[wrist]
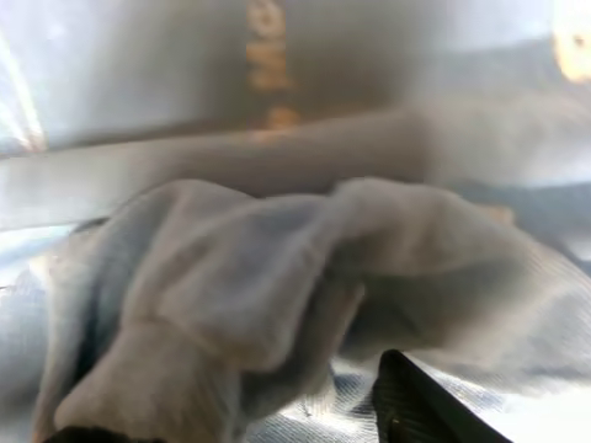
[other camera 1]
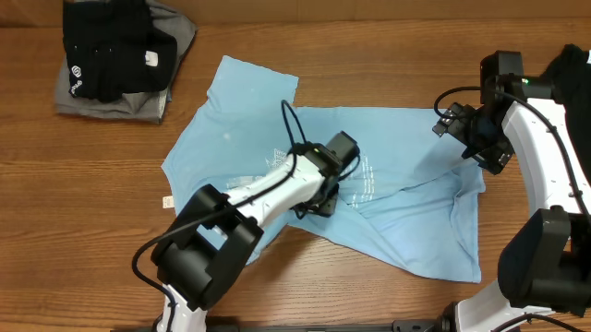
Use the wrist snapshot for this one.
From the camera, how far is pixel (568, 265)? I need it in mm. Approximately 77 mm.
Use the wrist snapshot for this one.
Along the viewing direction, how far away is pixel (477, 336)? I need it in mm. Approximately 77 mm.
